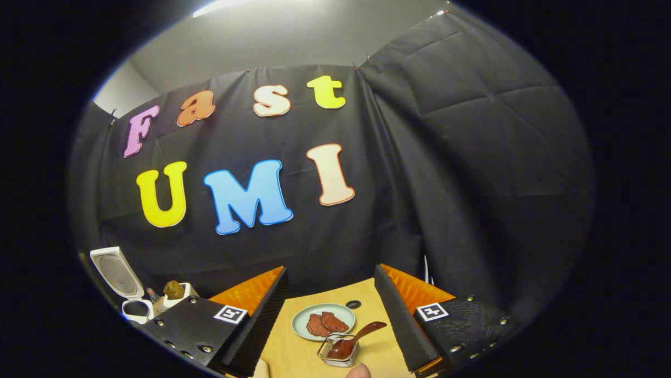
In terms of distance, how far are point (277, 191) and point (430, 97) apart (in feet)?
2.578

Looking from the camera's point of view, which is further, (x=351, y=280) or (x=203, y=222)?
(x=351, y=280)

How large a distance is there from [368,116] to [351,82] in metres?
0.319

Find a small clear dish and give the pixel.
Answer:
(339, 351)

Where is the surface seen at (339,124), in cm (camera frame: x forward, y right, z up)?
(85.4, 2.3, 37.4)

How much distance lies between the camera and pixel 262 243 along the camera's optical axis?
673mm

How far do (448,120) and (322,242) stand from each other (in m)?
0.762

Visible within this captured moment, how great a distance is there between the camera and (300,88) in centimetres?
82.7

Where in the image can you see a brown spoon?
(357,337)

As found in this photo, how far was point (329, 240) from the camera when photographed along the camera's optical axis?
2.463 feet

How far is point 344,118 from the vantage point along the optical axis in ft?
2.847

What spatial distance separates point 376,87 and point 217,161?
3.046 feet

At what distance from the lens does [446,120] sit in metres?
0.520

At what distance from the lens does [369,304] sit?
18.66 inches

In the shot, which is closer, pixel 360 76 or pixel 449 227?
pixel 449 227

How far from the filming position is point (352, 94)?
0.910m

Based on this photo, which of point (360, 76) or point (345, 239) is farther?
point (360, 76)

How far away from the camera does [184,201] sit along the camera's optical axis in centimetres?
56.5

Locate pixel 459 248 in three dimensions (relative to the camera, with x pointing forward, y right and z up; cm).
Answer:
(52.6, 48.1, -25.4)
